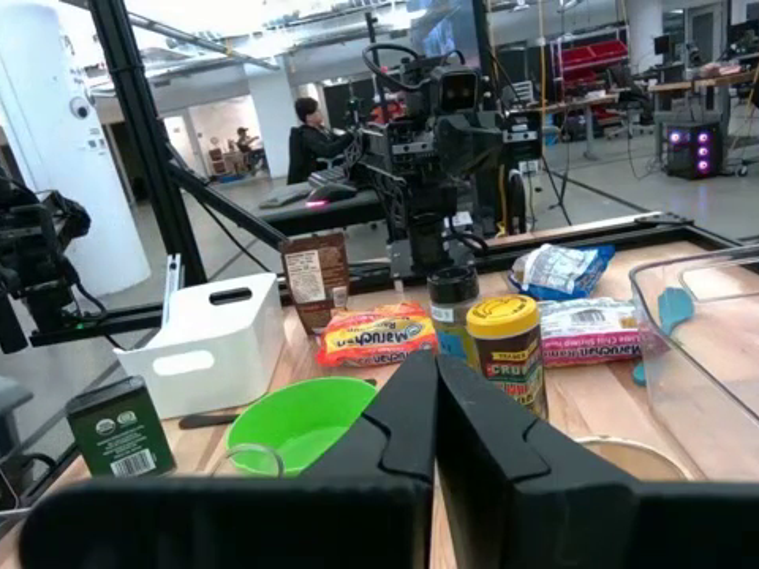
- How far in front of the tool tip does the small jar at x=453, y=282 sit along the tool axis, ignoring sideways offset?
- 31.7 centimeters
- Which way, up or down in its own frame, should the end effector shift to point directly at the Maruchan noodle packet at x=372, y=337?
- down
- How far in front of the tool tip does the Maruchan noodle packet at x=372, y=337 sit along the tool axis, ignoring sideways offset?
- 39.9 centimeters
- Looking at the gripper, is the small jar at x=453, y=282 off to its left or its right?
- right
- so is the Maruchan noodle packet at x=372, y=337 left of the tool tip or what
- yes
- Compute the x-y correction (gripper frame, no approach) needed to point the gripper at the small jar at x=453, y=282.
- 4.4 centimeters to the right, 9.4 centimeters down
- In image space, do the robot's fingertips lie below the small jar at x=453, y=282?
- yes
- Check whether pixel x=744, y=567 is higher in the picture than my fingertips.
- no
